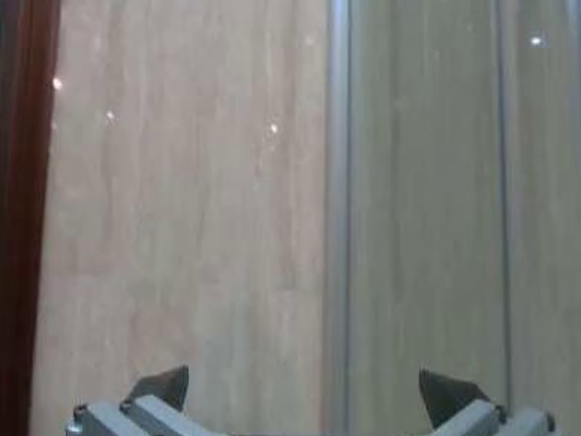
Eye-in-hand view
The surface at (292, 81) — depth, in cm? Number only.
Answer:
94
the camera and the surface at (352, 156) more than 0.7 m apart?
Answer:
yes
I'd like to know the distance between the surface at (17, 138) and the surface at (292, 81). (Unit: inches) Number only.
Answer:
19
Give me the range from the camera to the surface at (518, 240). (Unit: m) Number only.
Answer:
0.60
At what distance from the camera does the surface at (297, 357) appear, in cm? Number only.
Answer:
88
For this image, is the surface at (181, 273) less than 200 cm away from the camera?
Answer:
yes
